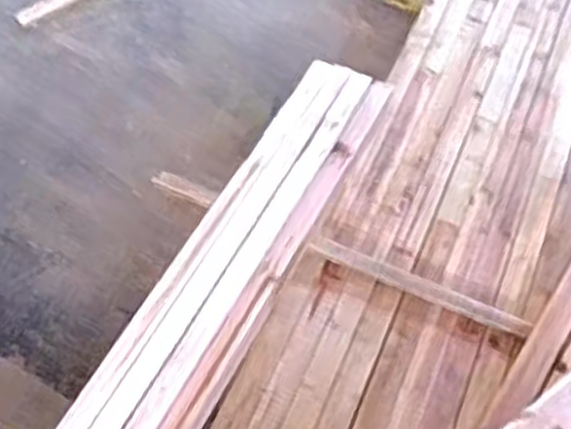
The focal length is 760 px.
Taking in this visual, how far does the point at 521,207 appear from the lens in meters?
1.212

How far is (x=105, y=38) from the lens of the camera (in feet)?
6.170

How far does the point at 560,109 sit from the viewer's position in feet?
4.344

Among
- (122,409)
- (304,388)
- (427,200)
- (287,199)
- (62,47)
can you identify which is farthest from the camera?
(62,47)

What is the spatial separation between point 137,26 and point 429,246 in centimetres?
107.2

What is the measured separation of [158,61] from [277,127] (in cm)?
127.3

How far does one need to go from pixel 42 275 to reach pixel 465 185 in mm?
842

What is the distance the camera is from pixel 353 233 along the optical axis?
1.168m

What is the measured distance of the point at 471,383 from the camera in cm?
104.0

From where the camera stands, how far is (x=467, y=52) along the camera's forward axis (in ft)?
4.582

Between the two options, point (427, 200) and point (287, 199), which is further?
point (427, 200)

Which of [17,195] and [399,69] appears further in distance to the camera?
[17,195]

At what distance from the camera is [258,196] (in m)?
0.614

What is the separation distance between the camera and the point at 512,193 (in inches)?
48.30

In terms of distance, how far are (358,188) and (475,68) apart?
0.350 m

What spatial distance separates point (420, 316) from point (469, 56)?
537mm

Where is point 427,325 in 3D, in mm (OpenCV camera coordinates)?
(201, 157, 1091)

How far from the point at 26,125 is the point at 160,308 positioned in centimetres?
132.6

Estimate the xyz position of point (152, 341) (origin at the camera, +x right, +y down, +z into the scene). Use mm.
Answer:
(-96, 91, 543)

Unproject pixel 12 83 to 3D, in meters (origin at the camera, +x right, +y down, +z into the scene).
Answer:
(-0.665, -0.319, 1.821)

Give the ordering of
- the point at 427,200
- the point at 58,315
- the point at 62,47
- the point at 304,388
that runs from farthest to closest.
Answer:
the point at 62,47 → the point at 58,315 → the point at 427,200 → the point at 304,388

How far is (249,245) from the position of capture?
591mm

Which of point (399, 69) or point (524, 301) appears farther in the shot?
point (399, 69)
